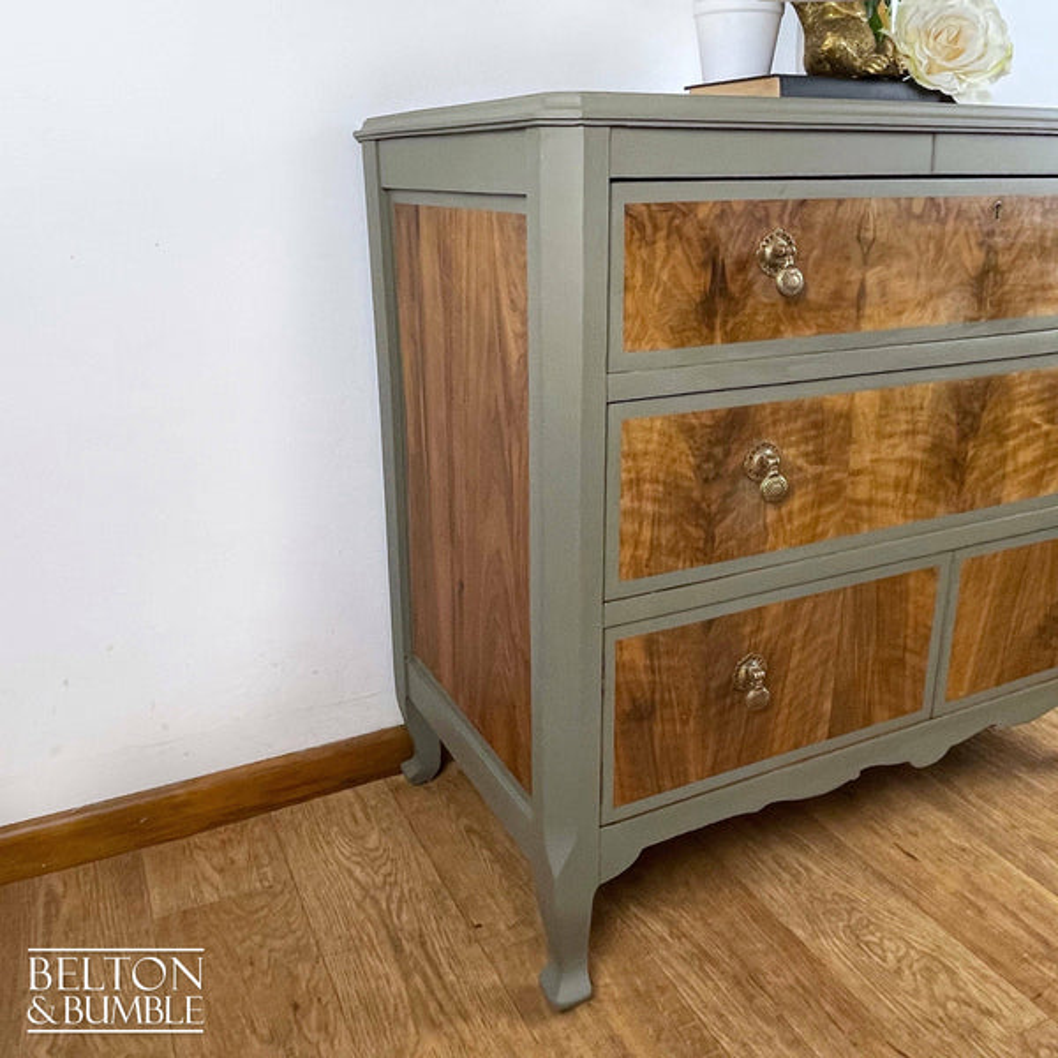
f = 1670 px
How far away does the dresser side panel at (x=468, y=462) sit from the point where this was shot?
1.65m
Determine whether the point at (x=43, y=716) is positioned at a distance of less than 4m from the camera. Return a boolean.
true
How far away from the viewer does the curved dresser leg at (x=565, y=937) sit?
1.61m
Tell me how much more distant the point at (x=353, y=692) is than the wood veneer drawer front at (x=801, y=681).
0.28m
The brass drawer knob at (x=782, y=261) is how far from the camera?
1.51m
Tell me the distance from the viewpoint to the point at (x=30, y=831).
1.80m
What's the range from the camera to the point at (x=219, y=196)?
1.71m
